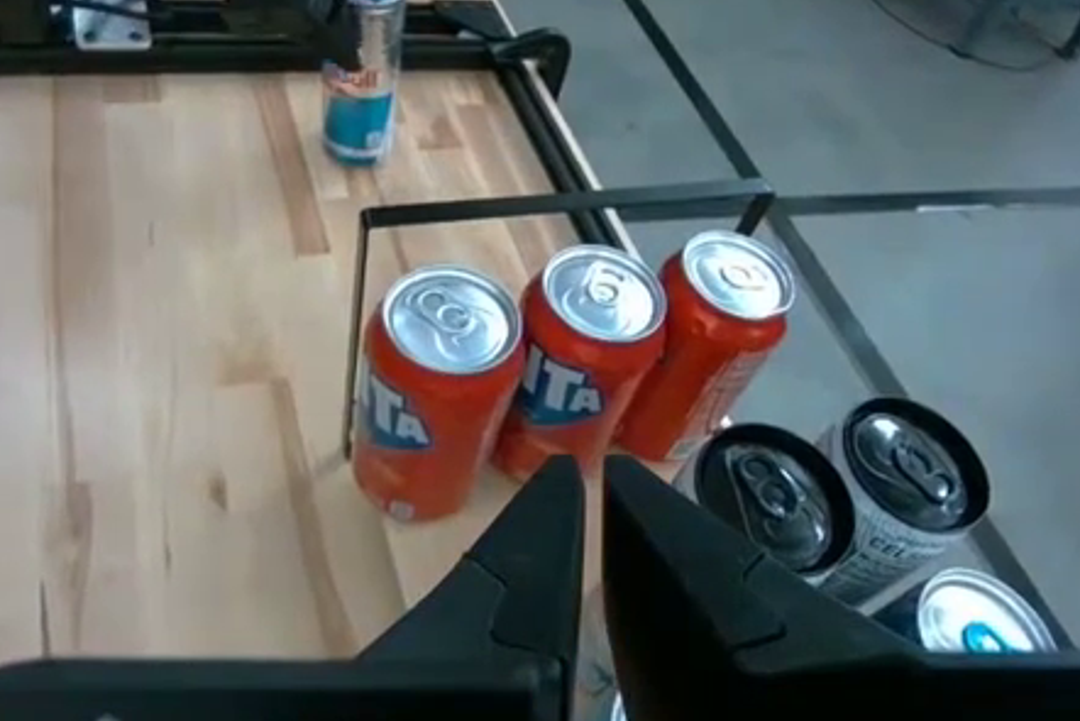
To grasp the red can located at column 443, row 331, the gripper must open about 2 in.
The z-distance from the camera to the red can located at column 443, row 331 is 12 in.
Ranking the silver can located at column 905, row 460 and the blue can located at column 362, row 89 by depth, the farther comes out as the blue can.
